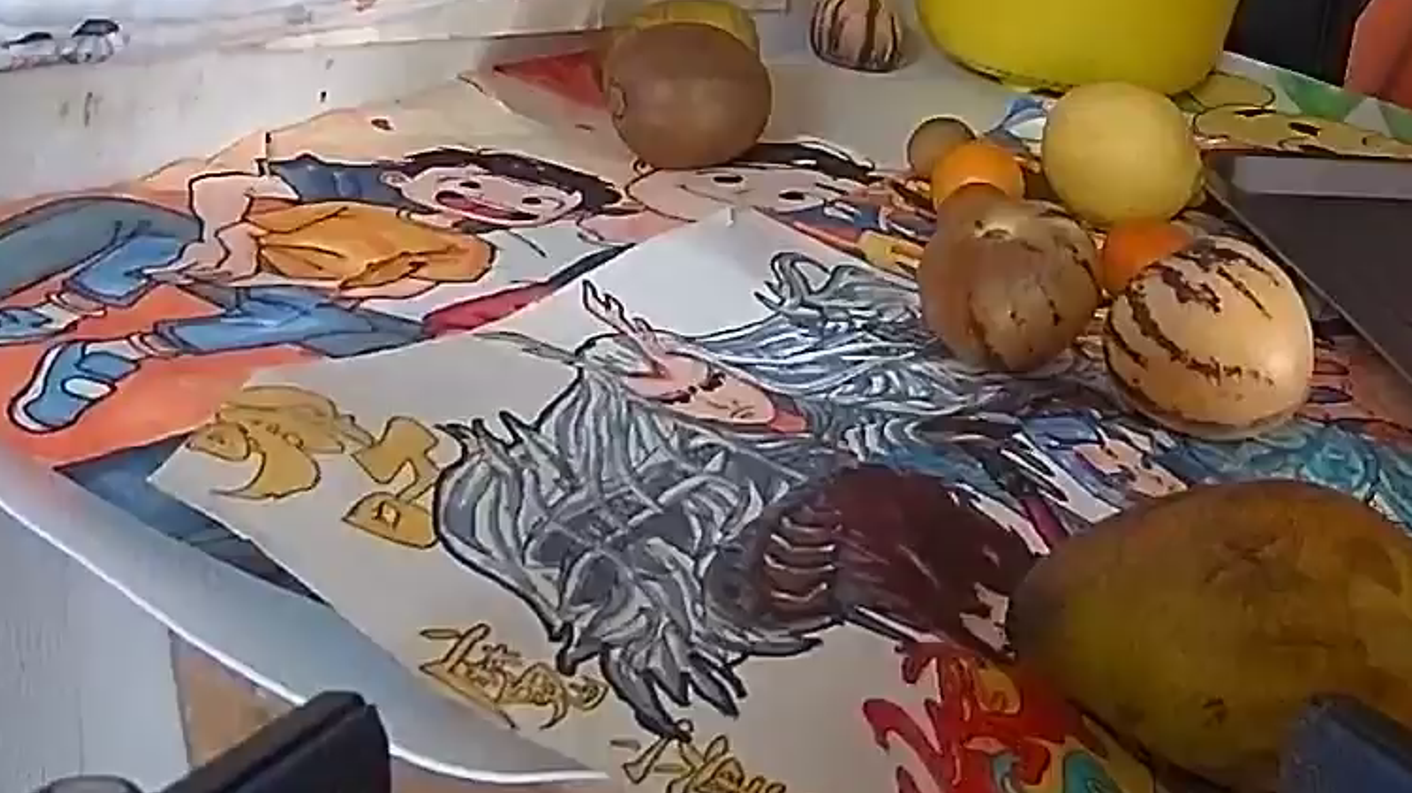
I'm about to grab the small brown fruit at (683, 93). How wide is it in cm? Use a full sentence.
The real-world width of the small brown fruit at (683, 93) is close to 6 centimeters.
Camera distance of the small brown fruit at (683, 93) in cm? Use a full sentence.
Relative to the camera, the small brown fruit at (683, 93) sits at a depth of 50 centimeters.
